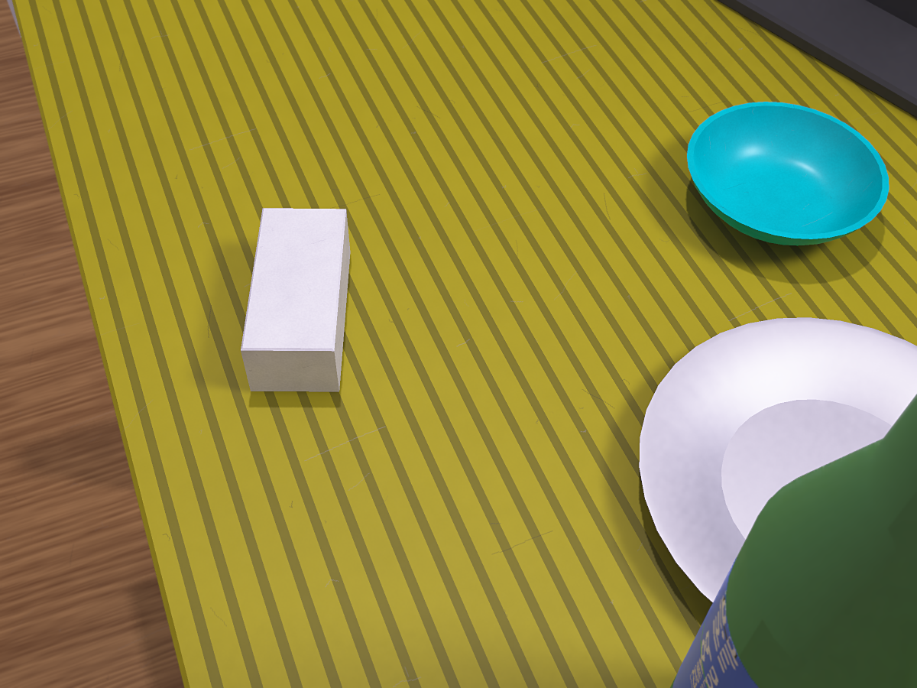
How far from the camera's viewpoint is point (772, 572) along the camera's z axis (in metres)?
0.226

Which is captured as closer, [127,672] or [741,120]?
[741,120]

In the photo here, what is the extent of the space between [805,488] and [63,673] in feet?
3.606

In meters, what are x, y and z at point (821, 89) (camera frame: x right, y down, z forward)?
(0.195, -0.136, 0.557)

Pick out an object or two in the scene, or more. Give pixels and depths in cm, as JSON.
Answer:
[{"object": "bowl", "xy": [786, 173], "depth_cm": 51.1}]

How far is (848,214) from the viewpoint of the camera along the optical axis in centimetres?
48.6

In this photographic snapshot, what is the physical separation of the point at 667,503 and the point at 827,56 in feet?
1.003

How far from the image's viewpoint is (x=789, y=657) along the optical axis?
223 mm

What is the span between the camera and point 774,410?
42.4 centimetres

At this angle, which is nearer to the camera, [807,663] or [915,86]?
[807,663]

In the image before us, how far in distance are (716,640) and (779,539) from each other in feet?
0.153

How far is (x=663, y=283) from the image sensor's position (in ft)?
1.546

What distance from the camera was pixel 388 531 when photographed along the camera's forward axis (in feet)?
1.287

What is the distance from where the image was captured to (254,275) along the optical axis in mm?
430

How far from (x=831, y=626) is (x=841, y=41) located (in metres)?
0.439

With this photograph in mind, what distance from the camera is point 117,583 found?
120.9 cm

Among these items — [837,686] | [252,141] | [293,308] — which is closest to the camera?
[837,686]

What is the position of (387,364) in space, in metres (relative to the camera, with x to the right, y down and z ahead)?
(-0.030, 0.009, 0.440)
